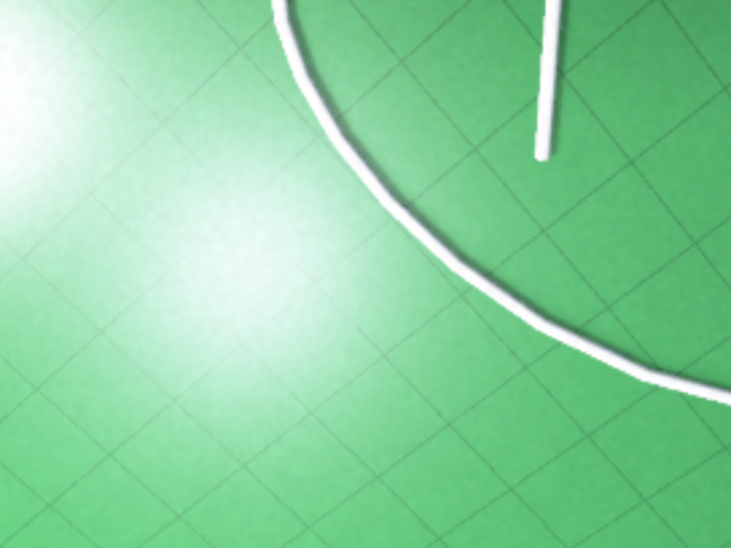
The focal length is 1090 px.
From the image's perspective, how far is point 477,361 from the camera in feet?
0.948

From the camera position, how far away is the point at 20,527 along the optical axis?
322mm

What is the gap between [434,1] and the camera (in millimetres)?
259

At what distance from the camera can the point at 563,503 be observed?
30.2 centimetres

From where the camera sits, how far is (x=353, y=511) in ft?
1.014
